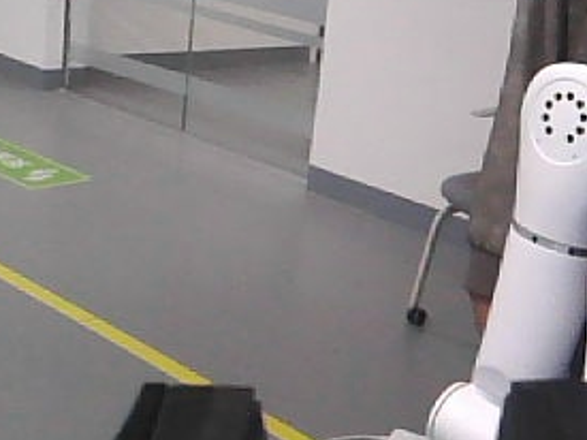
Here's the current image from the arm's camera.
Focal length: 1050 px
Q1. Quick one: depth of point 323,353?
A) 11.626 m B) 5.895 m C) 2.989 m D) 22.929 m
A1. C

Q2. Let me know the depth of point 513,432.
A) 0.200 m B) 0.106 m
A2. B

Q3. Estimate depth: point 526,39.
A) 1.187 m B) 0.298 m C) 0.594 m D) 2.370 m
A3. A

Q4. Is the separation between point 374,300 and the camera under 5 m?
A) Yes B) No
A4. A

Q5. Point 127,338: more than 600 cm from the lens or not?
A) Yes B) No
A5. B

